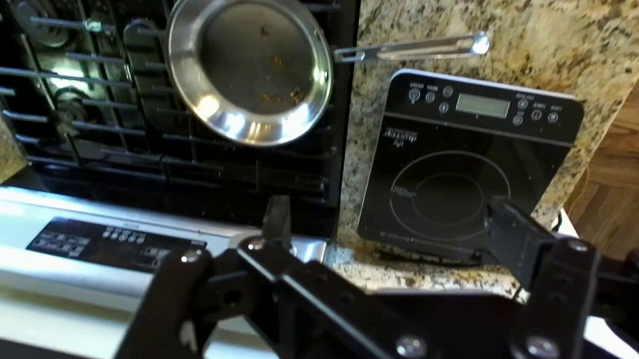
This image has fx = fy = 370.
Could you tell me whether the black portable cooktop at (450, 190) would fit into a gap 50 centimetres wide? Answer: yes
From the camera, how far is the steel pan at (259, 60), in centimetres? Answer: 60.5
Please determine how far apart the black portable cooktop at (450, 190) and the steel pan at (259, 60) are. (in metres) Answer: 0.396
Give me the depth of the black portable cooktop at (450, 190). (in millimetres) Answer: 647
